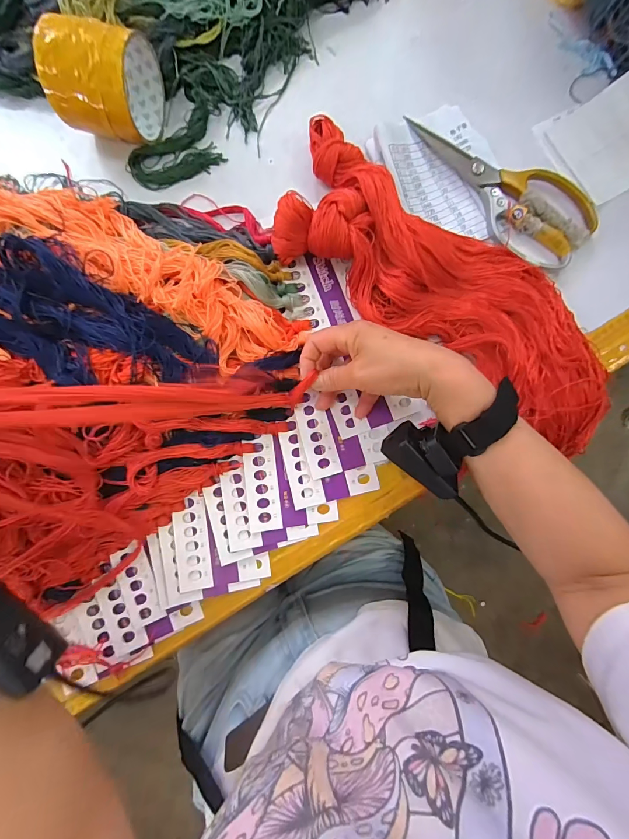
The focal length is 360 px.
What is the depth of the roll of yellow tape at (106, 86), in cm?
34.5
